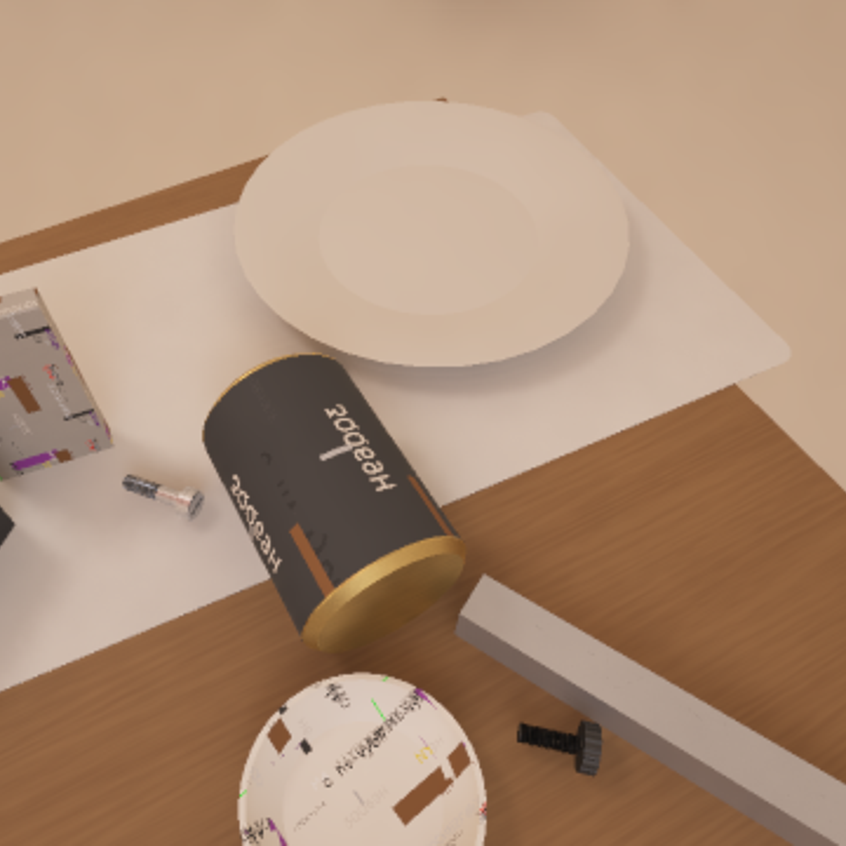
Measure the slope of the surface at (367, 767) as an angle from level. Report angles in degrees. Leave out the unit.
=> 0
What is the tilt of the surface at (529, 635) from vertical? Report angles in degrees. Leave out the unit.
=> 90
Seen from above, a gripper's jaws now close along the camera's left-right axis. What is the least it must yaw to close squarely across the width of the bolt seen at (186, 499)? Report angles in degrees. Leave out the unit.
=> 76
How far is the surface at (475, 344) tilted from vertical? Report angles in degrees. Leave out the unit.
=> 73
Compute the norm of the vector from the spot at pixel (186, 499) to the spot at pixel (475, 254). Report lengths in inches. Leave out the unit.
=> 9
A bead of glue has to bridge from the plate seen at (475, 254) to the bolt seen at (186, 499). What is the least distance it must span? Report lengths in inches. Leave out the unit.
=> 4
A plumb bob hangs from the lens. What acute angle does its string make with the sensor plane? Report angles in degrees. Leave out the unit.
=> 55
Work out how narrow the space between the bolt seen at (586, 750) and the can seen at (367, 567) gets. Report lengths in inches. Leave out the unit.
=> 2
